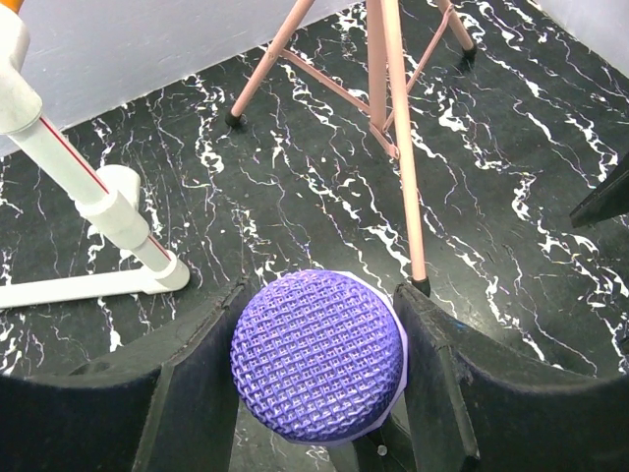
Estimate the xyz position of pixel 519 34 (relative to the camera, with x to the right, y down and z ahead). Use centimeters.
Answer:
(30.1, -29.4, 60.9)

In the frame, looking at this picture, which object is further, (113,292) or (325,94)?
(325,94)

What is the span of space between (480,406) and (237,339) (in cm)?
6.2

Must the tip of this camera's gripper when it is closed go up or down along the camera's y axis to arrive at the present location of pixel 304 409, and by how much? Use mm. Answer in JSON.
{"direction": "down", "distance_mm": 22}

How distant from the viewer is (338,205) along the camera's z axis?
1.680 ft

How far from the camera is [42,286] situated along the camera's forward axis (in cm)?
48.5

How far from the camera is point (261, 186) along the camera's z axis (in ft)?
1.78

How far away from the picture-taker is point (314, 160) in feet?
1.80

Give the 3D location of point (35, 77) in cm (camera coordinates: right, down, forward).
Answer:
(-37.2, -21.2, 57.6)

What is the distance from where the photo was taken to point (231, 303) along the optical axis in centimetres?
12.2

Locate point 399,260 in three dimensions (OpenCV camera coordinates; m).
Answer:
(0.095, 0.027, 0.468)

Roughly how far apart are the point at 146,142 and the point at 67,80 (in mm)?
135

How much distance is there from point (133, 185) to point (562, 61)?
0.57m

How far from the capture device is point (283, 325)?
0.346 ft

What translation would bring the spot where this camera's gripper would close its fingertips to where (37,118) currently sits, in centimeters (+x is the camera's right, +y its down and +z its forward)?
(-17.1, -9.1, 11.3)

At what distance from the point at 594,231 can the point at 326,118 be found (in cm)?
35.3

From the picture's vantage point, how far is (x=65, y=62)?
0.58 meters

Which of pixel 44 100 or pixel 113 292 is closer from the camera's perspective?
pixel 113 292

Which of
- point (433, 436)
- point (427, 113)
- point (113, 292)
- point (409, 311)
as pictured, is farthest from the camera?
point (427, 113)

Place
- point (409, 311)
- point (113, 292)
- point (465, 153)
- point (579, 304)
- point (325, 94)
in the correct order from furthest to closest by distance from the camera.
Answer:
point (325, 94)
point (465, 153)
point (113, 292)
point (579, 304)
point (409, 311)

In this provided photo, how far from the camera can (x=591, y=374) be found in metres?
0.39

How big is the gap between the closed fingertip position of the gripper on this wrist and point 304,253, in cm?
33.9

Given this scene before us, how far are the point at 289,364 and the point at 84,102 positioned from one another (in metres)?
0.66

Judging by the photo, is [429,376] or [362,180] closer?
[429,376]

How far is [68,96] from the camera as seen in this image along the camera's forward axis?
0.61 m

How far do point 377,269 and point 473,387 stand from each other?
0.40 meters

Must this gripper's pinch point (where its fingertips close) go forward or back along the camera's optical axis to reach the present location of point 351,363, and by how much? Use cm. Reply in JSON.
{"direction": "back", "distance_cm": 4.7}
